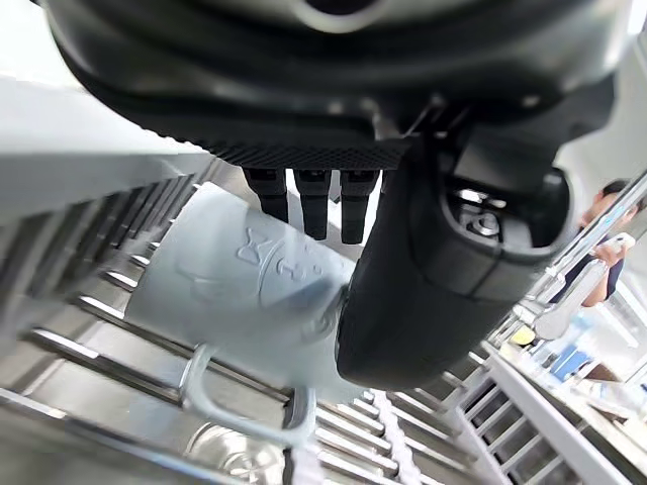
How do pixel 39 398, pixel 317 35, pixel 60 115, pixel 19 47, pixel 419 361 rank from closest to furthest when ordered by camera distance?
pixel 317 35 → pixel 419 361 → pixel 60 115 → pixel 39 398 → pixel 19 47

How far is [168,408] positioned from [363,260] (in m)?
0.134

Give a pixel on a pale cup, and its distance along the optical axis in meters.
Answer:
(232, 282), 0.105 meters

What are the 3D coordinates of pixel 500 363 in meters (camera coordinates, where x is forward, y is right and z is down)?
(0.331, 0.178, 0.116)

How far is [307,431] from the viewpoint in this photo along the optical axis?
108 mm

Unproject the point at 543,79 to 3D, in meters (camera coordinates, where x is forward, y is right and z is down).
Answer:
(0.042, 0.029, -0.025)

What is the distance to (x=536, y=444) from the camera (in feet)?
0.838

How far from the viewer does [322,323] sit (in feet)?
0.360

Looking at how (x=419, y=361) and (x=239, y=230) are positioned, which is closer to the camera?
(x=419, y=361)

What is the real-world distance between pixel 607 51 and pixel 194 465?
7.01 inches

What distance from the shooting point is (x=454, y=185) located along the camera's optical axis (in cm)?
5.0

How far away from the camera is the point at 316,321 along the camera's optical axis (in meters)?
0.109

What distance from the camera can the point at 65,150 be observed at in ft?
0.262

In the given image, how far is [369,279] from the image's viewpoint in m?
0.064

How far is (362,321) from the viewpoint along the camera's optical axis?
0.230 feet

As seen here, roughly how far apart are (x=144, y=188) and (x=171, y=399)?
0.102 m

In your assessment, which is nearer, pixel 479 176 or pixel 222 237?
pixel 479 176

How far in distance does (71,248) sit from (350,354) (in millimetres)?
117
